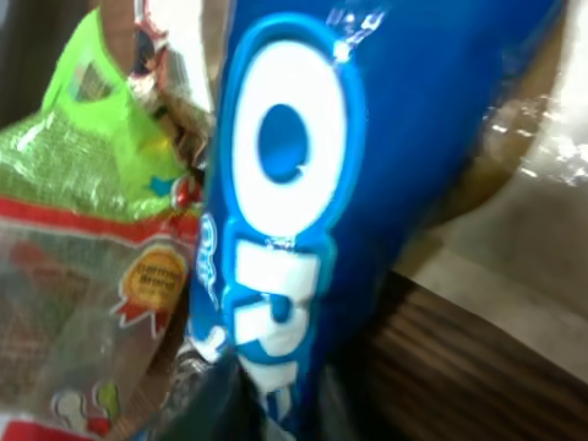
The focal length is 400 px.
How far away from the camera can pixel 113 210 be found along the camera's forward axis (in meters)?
0.147

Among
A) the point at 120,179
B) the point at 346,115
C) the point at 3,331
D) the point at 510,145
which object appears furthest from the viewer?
the point at 120,179

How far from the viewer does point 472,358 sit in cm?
9.1

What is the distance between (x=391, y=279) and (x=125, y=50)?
0.671 feet

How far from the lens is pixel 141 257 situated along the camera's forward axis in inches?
5.33

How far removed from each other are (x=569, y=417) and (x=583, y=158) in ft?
0.170

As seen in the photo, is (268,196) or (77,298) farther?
(77,298)

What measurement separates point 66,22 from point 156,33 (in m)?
0.197

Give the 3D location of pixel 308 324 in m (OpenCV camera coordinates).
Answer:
(0.003, 0.020, 0.075)

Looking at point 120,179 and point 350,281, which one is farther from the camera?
point 120,179

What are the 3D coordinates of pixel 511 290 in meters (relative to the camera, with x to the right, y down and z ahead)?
(0.048, 0.016, 0.088)

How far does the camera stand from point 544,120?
0.086 metres

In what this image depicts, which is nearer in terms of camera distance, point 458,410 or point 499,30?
point 499,30

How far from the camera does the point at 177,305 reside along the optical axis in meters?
0.137

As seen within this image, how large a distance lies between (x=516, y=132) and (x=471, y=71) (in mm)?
29

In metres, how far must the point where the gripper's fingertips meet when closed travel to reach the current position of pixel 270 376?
0.018

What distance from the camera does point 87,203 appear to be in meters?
0.145

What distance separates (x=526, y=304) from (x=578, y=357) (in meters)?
0.013

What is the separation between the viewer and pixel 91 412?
10.4cm

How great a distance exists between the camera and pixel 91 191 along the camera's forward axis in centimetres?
14.4

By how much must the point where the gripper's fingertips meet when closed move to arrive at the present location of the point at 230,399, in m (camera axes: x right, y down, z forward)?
(-0.008, -0.004, -0.028)

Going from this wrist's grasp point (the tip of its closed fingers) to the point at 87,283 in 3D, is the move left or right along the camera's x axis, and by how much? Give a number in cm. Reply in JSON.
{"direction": "left", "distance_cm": 6.3}

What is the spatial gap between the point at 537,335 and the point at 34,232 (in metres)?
0.152

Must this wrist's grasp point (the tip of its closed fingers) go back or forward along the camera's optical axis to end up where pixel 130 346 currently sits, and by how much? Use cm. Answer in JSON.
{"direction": "forward", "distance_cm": 2.1}

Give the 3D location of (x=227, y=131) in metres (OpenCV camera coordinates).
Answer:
(-0.013, -0.017, 0.078)

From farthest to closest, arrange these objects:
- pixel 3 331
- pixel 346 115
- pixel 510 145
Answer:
pixel 3 331
pixel 510 145
pixel 346 115

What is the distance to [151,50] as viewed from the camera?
0.456 ft
